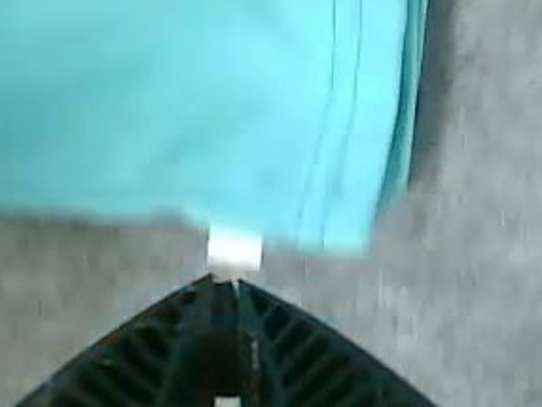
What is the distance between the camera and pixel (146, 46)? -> Around 22.0 centimetres.
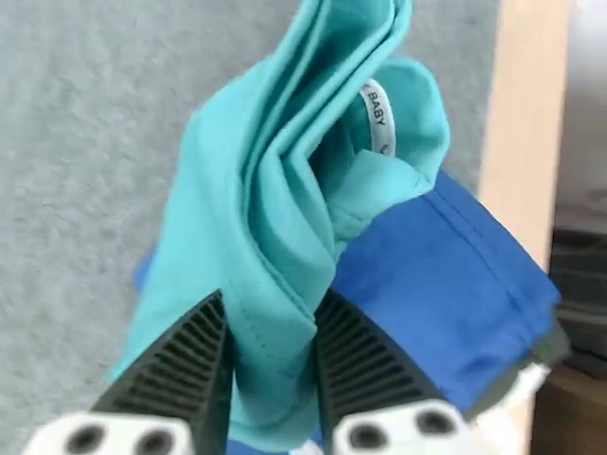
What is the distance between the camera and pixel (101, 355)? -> Around 26.5 centimetres.
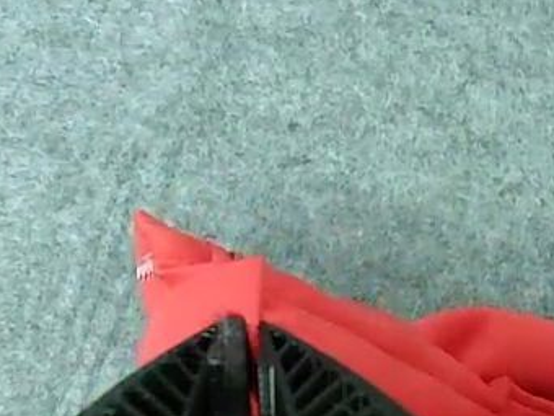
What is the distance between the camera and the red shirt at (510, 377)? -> Around 19.6 centimetres.
